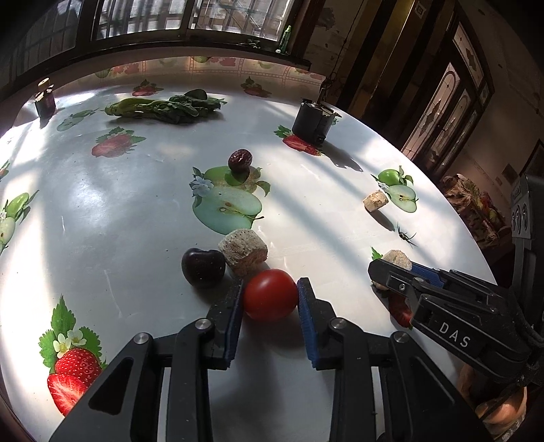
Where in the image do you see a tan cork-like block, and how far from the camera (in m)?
(243, 252), 0.122 m

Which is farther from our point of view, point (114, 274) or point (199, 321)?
point (114, 274)

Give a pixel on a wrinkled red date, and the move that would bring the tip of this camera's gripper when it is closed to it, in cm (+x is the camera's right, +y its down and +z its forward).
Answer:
(240, 159), offset (-3.0, -10.4, 6.8)

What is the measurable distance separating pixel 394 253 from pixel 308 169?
14.9 centimetres

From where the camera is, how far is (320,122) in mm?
286

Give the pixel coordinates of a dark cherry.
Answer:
[203, 267]

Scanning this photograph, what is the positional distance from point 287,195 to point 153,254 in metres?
0.14

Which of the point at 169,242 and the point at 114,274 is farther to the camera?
the point at 169,242

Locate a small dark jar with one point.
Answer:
(45,99)

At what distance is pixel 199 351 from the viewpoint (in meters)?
0.06

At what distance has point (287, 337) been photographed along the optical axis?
119mm

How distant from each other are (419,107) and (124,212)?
263.7cm

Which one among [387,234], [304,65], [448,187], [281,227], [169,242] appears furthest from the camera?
[448,187]

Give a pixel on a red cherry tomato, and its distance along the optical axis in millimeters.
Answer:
(270,294), 106 millimeters

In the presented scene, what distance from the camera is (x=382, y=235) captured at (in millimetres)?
211

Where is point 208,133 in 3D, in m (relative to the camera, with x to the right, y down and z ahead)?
(-0.084, -0.129, 0.251)

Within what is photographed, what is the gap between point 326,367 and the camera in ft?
0.21

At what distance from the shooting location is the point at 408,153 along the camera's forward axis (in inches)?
86.74

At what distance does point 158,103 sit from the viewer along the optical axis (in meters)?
0.24

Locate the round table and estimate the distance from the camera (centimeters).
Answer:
[119,204], 14.3 centimeters

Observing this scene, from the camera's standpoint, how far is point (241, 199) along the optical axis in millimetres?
186

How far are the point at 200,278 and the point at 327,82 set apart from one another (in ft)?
4.85

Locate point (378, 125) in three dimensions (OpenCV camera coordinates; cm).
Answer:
(71.9, -68.8, 113.6)
